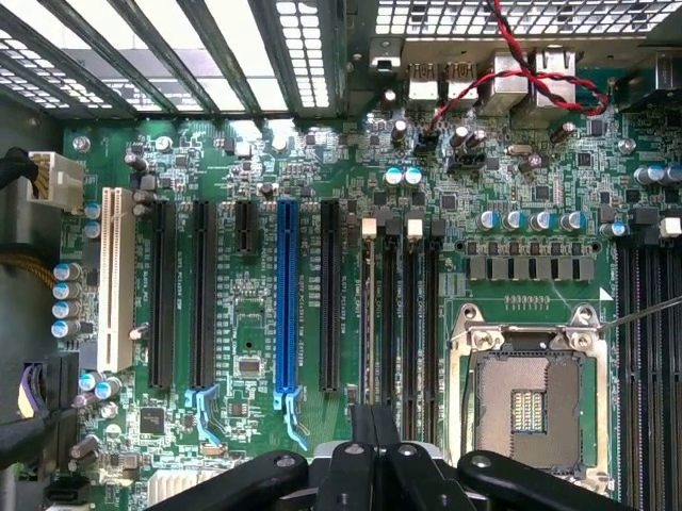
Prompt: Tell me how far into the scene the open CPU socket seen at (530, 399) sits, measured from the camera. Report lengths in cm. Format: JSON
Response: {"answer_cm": 20.0}

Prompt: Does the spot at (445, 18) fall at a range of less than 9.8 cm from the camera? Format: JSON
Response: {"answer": false}

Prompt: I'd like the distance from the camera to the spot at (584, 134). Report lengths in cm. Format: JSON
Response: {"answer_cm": 20.6}

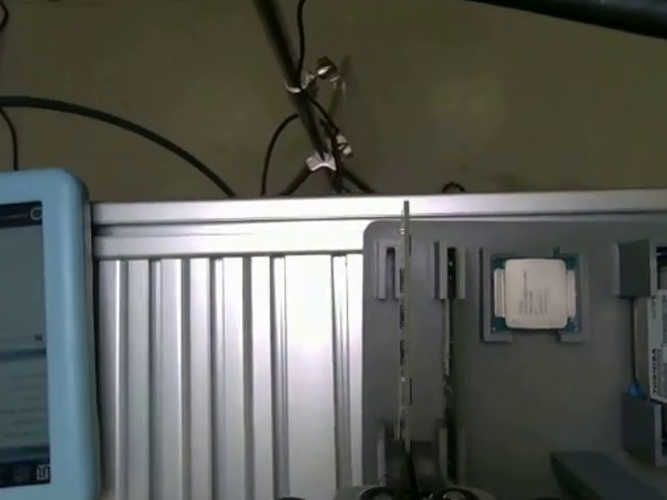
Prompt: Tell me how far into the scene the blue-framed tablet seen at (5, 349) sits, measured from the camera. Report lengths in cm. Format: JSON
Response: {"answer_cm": 31.3}

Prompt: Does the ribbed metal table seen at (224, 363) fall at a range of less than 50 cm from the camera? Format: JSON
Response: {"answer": true}

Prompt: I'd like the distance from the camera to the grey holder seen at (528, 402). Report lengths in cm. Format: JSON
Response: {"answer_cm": 31.3}

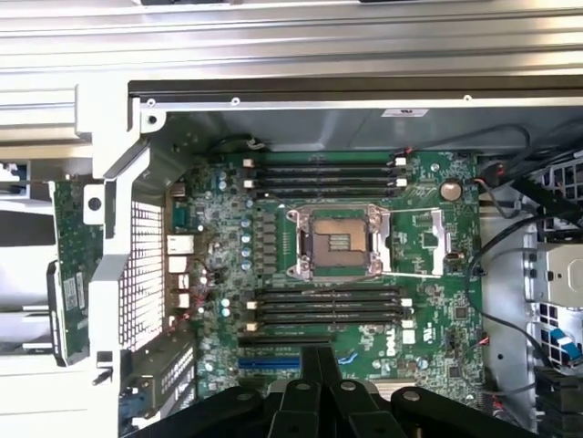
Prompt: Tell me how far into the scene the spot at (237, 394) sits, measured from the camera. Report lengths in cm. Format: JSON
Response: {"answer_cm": 10.3}

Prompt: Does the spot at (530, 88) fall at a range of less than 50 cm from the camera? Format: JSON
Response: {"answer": true}

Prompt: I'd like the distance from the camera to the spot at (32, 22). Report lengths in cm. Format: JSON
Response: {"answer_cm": 38.3}

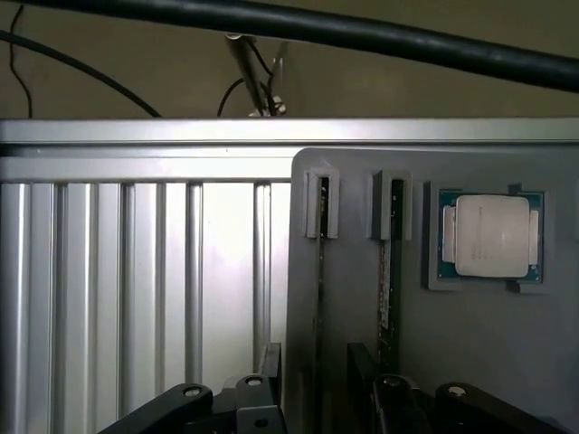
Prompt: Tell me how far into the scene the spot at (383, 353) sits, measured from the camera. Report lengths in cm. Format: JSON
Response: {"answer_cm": 18.8}

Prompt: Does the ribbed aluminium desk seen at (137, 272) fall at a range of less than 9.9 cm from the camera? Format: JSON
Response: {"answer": false}

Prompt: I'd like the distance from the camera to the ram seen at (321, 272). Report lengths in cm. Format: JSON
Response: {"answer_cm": 19.4}

